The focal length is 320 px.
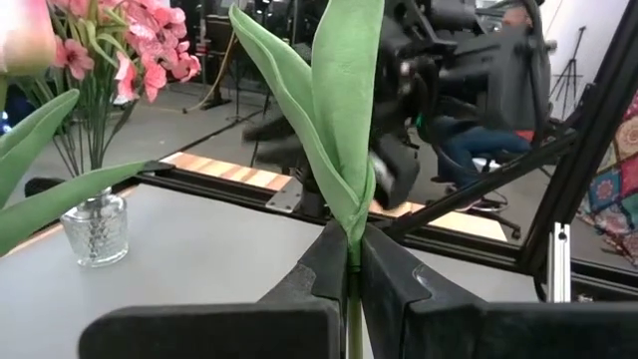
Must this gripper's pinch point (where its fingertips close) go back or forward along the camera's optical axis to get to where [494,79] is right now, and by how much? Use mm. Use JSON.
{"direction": "forward", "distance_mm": 112}

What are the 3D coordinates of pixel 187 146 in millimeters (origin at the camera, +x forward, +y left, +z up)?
(3177, 1324, 360)

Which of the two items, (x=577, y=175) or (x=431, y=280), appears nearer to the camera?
(x=431, y=280)

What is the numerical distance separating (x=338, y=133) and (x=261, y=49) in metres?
0.04

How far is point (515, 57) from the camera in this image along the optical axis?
21.8cm

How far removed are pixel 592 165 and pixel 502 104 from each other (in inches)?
11.79

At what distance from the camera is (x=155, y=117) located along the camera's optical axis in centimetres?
385.5

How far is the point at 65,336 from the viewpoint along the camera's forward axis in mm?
329

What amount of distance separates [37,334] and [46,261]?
12.5cm

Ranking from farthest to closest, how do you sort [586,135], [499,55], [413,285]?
[586,135]
[499,55]
[413,285]

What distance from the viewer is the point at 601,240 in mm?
2482

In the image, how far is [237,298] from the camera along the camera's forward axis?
15.72 inches

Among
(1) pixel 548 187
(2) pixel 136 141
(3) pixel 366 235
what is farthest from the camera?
(2) pixel 136 141

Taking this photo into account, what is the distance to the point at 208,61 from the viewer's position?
4.23 m

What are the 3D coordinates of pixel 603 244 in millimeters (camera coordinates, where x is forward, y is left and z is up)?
(2424, -2137, -473)

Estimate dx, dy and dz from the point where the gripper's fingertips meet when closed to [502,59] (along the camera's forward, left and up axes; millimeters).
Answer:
(110, -114, 104)

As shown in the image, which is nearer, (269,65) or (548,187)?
(269,65)

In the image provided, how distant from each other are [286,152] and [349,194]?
0.15 metres

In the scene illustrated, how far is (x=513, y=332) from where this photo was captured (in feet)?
0.12

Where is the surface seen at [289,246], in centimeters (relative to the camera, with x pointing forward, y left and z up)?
(50.0, 5.0, -9.9)

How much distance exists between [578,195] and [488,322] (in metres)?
0.52

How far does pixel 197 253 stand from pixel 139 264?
75 mm

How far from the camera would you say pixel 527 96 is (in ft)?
0.75

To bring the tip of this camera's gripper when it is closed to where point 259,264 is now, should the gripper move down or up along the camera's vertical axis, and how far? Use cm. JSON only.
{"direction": "down", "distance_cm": 9.8}

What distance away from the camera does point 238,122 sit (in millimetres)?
3968

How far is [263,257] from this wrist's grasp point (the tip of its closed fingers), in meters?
0.39

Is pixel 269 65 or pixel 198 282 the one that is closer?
pixel 269 65
